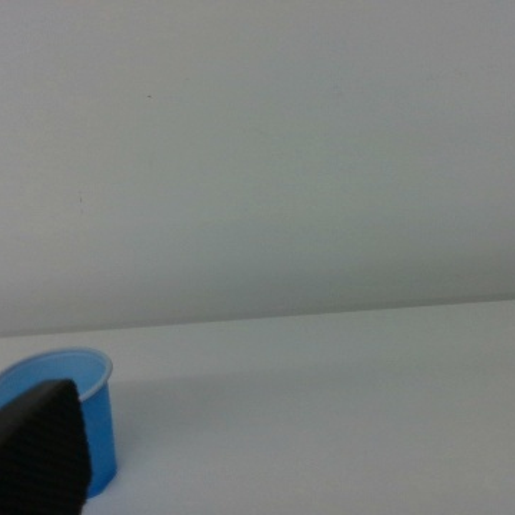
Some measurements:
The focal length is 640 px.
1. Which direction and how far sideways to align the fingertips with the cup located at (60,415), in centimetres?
Approximately 4.9cm left.
